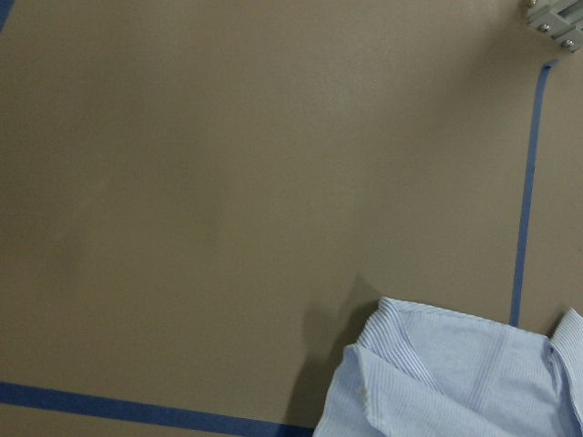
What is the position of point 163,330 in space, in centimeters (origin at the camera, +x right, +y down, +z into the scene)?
(-7.2, 6.2, 23.8)

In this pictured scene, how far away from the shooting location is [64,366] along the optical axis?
0.714 ft

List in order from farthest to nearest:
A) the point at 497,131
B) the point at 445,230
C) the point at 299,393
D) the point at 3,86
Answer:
the point at 497,131 > the point at 445,230 > the point at 299,393 > the point at 3,86

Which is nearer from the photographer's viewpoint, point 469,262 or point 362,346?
point 362,346

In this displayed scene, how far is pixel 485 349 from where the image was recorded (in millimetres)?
314

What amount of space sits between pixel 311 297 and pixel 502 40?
28.8cm

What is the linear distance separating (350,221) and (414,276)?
6.4 centimetres

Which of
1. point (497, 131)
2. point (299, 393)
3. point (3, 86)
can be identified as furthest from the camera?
point (497, 131)

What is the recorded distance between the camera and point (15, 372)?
209mm

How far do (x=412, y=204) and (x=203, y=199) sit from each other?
0.503 feet

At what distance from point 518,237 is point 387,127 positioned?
14.7cm

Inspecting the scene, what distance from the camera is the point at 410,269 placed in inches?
12.02

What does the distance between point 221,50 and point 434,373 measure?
0.838 ft

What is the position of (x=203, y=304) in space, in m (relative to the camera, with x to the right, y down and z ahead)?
(-0.052, 0.049, 0.248)

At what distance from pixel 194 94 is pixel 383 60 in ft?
0.485

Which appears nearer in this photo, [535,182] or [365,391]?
[365,391]

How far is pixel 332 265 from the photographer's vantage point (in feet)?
0.928

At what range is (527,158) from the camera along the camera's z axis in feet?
1.203

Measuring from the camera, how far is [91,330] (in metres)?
0.224

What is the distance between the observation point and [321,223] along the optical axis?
28.3 centimetres

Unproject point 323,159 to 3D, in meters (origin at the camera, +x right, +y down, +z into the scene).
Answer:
(0.022, -0.042, 0.290)

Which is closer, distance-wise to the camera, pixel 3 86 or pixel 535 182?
pixel 3 86

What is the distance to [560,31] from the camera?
1.269 ft
